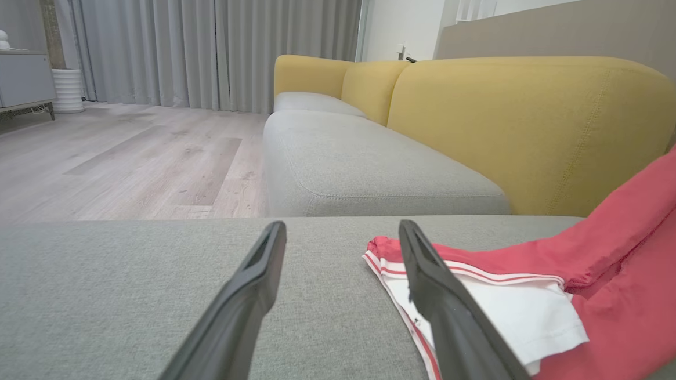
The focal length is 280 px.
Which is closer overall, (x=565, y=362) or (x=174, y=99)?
(x=565, y=362)

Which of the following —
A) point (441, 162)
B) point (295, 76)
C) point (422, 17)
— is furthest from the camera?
point (295, 76)

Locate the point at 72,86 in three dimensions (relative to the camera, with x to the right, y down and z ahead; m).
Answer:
(-2.275, -0.895, 2.395)

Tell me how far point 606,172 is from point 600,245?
1.694 ft

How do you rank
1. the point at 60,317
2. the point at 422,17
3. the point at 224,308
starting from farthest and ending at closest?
1. the point at 422,17
2. the point at 60,317
3. the point at 224,308

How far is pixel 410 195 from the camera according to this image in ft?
1.976

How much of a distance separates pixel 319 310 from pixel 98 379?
0.456 ft

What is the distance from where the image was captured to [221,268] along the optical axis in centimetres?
25.0

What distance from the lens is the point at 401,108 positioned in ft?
4.744

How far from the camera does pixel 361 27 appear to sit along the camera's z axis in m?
3.243

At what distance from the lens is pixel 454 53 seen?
1.531 meters

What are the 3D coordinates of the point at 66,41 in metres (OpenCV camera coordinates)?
(-2.642, -1.451, 2.706)

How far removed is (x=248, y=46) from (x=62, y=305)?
3520mm

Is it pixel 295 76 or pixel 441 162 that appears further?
pixel 295 76

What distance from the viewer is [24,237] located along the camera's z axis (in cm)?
28.1

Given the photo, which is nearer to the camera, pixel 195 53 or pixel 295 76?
pixel 295 76

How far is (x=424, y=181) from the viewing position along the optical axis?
64.6 centimetres

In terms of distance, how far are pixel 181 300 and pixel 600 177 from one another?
83.9 centimetres

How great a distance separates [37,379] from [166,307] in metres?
0.076

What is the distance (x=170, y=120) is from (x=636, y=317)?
9.815 feet

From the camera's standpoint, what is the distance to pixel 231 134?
2.309 m

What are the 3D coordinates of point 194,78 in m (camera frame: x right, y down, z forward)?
(-1.595, -1.241, 3.202)

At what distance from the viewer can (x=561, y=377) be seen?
0.548 feet
